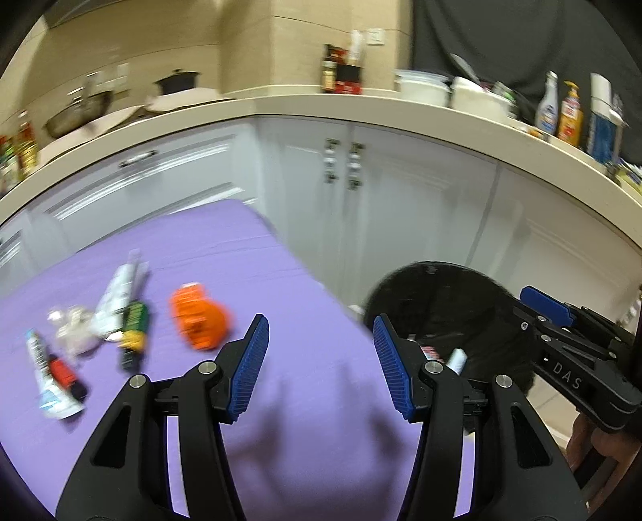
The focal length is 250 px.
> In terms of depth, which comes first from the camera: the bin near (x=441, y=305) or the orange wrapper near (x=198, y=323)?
The orange wrapper.
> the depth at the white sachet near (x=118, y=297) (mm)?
207 mm.
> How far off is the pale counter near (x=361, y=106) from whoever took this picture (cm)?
44.1 cm.
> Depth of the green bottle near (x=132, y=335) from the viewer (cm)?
15.7 cm.
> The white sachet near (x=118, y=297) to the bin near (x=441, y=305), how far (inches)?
19.5 in.
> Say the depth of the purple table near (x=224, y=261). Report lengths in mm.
268 mm.
